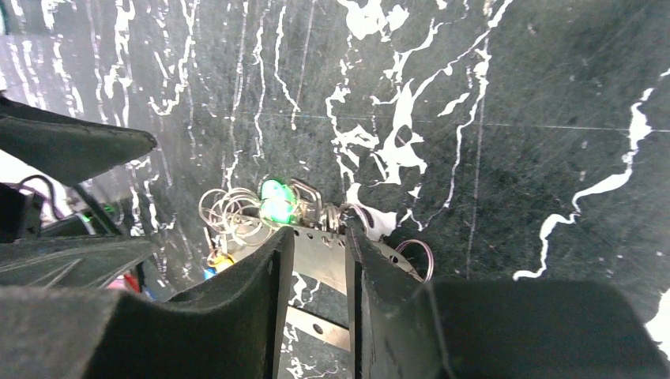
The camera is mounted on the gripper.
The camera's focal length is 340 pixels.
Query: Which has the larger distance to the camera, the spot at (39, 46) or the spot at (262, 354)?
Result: The spot at (39, 46)
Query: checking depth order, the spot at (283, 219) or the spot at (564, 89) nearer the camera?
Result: The spot at (564, 89)
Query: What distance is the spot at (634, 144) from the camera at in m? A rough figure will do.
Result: 0.09 metres
